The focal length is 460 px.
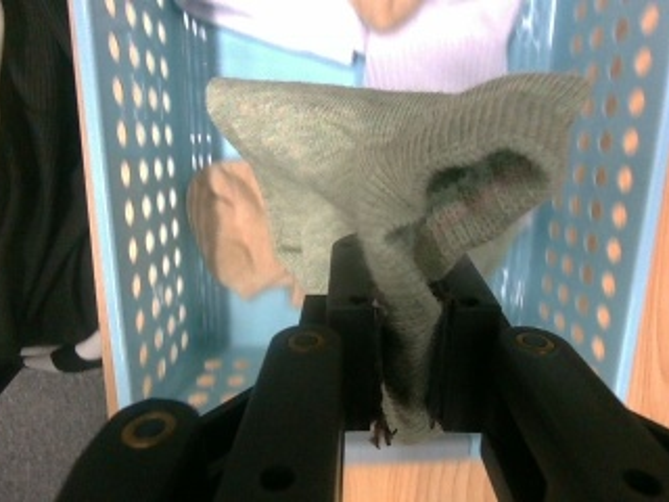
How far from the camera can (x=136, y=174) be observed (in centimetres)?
18.5

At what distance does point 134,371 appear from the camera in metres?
0.187

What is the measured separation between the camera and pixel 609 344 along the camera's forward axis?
0.191 metres

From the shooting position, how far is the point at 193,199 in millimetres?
236

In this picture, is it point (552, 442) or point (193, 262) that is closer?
point (552, 442)

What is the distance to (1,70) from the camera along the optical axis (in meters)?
0.240

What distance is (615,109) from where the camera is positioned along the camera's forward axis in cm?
18.6

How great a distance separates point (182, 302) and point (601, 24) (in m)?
0.236

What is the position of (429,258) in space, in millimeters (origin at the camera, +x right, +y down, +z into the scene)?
(19, 1, 91)

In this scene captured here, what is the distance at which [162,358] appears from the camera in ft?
0.697

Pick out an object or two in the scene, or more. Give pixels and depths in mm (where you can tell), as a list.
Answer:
- basket (143, 210): 191 mm
- grey-green sock (377, 157)

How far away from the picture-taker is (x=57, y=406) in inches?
37.29

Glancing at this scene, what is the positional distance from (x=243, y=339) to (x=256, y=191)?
0.087 metres

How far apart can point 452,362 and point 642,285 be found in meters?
0.143

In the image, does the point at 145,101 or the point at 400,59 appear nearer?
the point at 145,101

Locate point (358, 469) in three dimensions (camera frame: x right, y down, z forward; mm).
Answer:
(16, 140, 291)

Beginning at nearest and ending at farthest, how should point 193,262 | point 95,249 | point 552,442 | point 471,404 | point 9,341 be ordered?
point 552,442
point 471,404
point 95,249
point 193,262
point 9,341

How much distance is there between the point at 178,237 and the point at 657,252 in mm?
272
